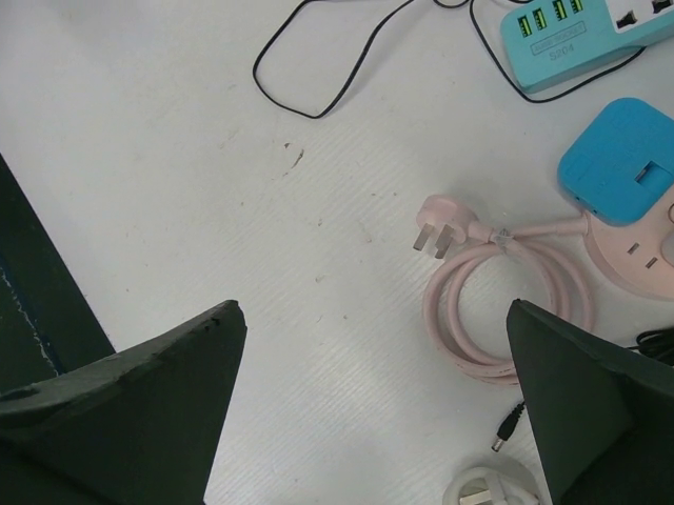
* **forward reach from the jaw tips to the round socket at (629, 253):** 9.1 centimetres
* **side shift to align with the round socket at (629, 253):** right 14.8 centimetres
